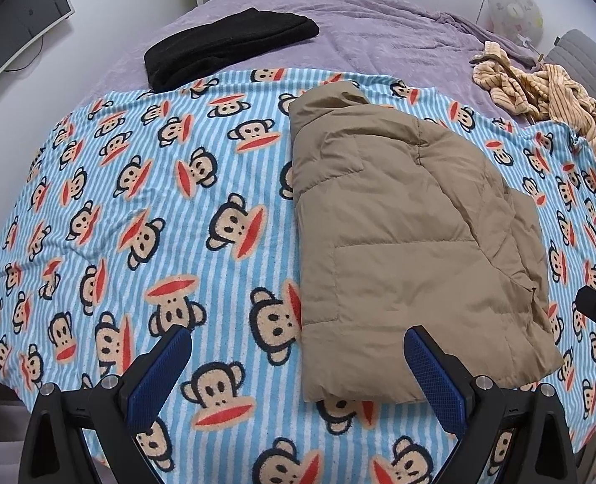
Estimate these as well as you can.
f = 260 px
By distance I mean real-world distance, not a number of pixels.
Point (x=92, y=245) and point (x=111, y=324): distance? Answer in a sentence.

Measured point to point, point (x=92, y=245) and point (x=111, y=324) are 0.139 m apart.

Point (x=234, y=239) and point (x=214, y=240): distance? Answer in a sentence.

Measured point to point, point (x=234, y=239) and point (x=214, y=240) are 0.024 m apart.

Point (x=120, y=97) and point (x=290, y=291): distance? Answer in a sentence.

Measured point to point, point (x=120, y=97) and point (x=290, y=291) are 0.618 m apart.

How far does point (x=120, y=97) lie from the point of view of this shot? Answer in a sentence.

Point (x=120, y=97) is at a depth of 0.447 m.

